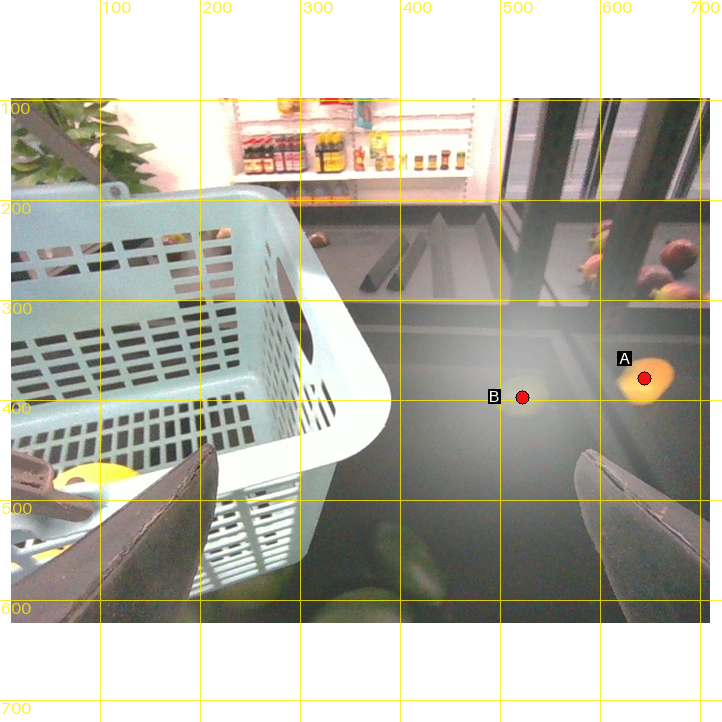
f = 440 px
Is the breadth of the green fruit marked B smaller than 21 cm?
yes
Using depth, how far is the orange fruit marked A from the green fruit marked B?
22.4 cm
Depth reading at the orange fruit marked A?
72.9 cm
